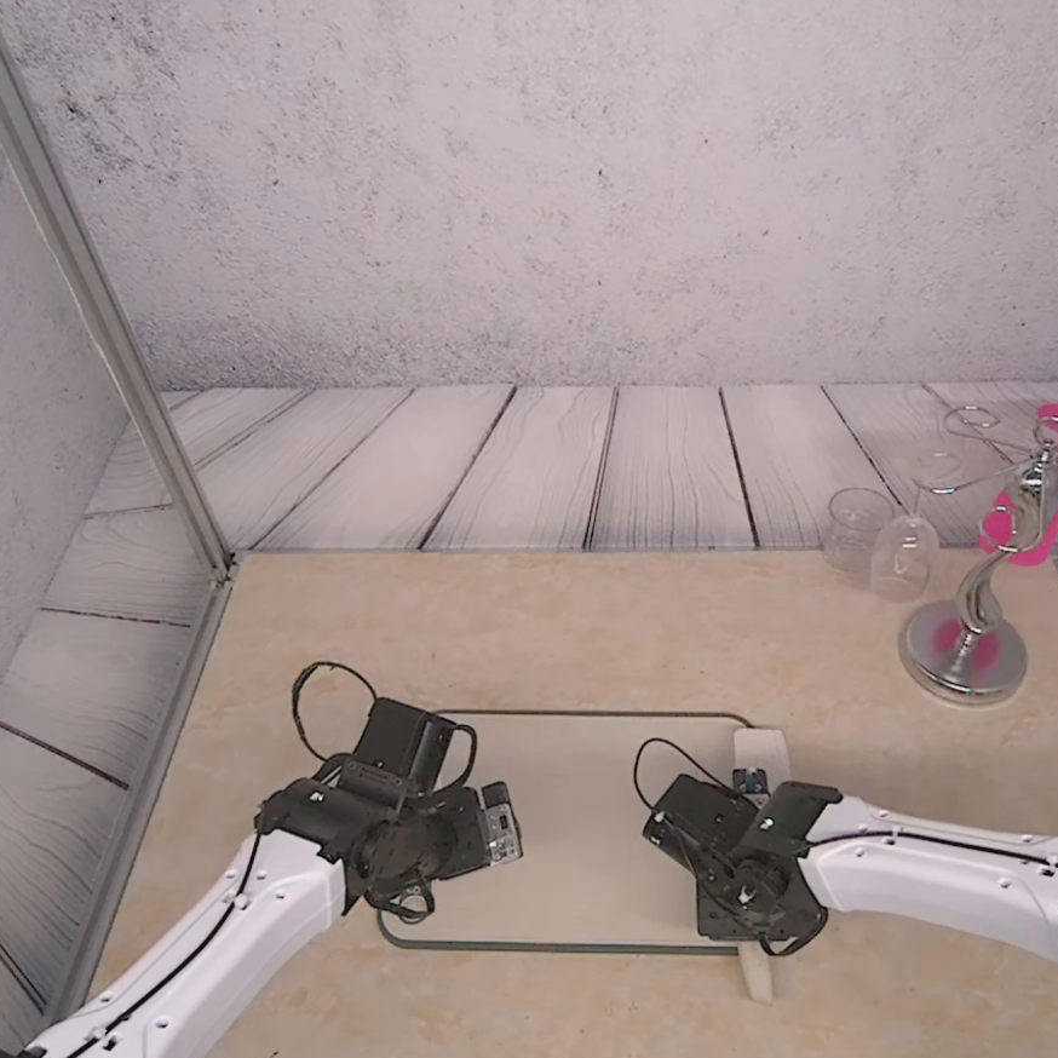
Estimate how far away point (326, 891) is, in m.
0.552
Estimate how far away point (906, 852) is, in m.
0.559
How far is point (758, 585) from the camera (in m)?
1.208
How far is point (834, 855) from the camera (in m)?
0.583
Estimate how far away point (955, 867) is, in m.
0.533
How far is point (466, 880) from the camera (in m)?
0.747
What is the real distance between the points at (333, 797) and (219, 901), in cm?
10.9
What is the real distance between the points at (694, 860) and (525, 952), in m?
0.271
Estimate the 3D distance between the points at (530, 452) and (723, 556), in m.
0.300
